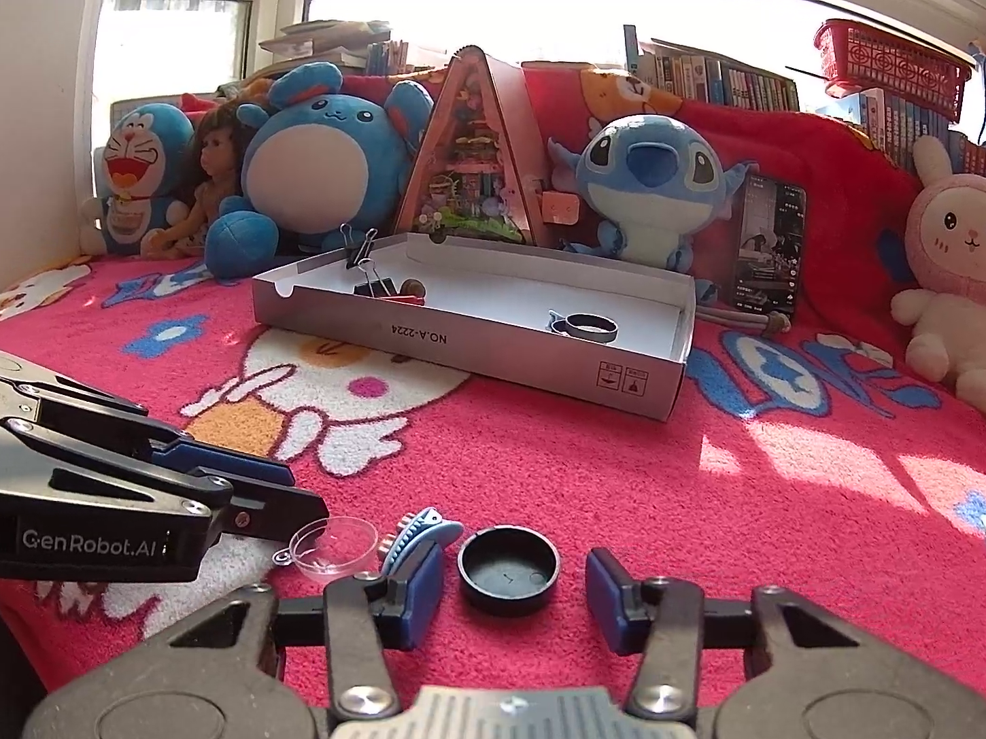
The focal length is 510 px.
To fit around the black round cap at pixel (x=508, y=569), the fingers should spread 3.3 centimeters.
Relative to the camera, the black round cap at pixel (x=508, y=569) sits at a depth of 16.5 centimeters.
